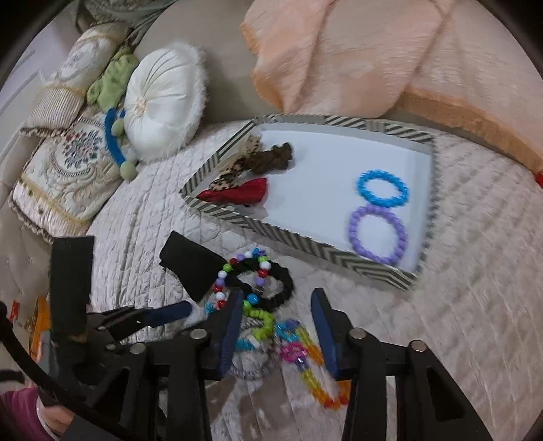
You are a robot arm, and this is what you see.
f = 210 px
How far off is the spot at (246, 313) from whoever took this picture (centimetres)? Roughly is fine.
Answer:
18
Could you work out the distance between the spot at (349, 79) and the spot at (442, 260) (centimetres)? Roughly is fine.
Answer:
34
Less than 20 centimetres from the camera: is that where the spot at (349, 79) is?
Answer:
No
